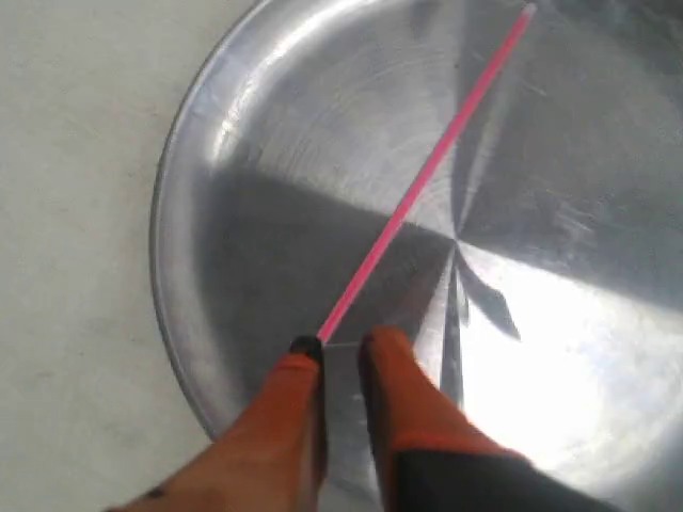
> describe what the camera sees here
A thin pink stick lies on a shiny round metal plate, with a blurry orange and black gripper at the bottom of the view.
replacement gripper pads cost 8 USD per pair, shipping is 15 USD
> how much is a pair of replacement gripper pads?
8 USD
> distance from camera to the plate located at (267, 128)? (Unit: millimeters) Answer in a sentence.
The distance between the camera and the plate located at (267, 128) comes out to 242 millimeters.
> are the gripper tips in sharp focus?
no, they're blurry
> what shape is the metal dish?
round
